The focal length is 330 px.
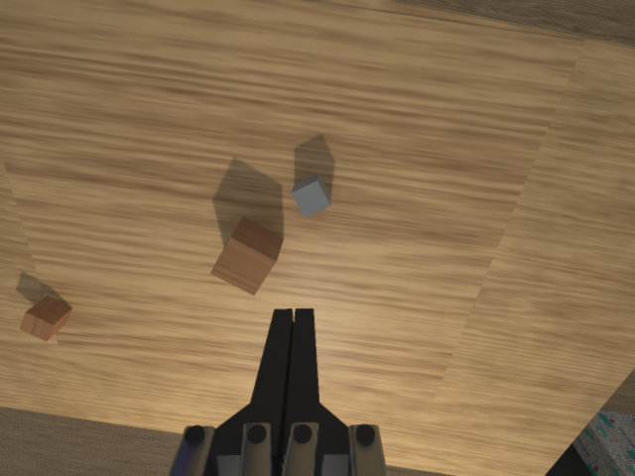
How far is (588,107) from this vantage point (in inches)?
10.03

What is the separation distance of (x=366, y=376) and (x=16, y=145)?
0.42 m

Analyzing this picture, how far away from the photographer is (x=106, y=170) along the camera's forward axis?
29.5 cm

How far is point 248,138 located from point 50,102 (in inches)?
6.45

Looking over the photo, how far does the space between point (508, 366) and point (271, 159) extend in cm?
34.6

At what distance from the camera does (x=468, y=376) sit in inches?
15.19

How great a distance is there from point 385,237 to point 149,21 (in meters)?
0.25

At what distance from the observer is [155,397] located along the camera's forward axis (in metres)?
0.43

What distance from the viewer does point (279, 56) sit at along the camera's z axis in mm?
249

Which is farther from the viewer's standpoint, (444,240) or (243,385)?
(243,385)

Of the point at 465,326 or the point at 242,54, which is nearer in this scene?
the point at 242,54

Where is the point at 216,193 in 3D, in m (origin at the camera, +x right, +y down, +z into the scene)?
(-0.091, -0.040, 0.300)

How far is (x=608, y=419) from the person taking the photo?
1.42 meters

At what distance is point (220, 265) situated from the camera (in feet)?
0.93

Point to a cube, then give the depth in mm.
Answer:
(46, 318), 343 mm

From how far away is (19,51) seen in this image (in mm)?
256

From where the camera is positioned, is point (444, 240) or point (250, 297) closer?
point (444, 240)

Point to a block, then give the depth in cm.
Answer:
(312,195), 27.1 cm

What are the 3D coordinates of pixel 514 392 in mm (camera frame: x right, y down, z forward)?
(234, 183, 394)
